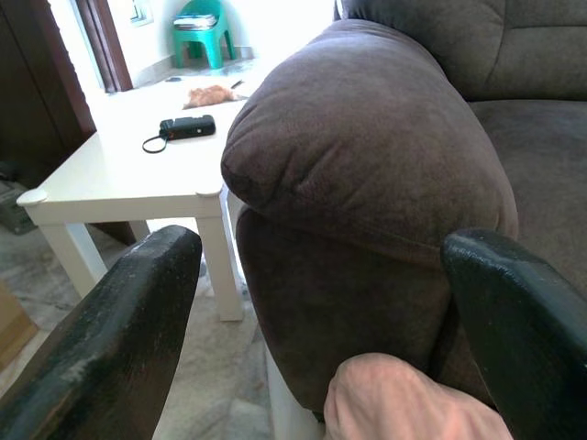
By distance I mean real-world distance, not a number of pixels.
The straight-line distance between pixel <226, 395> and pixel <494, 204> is 61.8cm.
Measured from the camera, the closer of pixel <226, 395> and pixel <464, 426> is pixel <464, 426>.
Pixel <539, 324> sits 6.2cm from the camera.
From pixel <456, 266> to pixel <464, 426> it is 34.8cm.
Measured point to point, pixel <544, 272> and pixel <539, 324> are 1.2cm apart.
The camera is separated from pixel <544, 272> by 7.0cm.
